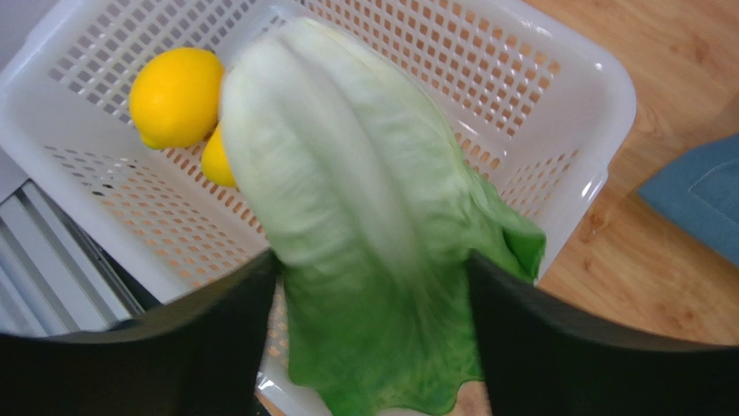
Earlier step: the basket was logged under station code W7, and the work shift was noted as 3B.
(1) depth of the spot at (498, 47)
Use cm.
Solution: 23.1
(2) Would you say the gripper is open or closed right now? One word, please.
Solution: Open
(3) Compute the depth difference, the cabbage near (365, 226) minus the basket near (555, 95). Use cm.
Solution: -9.8
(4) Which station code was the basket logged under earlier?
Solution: Station code W7
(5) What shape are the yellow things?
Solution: Rounded, like lemons
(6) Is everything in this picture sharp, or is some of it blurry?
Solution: Some of it is blurry, especially the dark gripper fingers and much of the leafy vegetable.
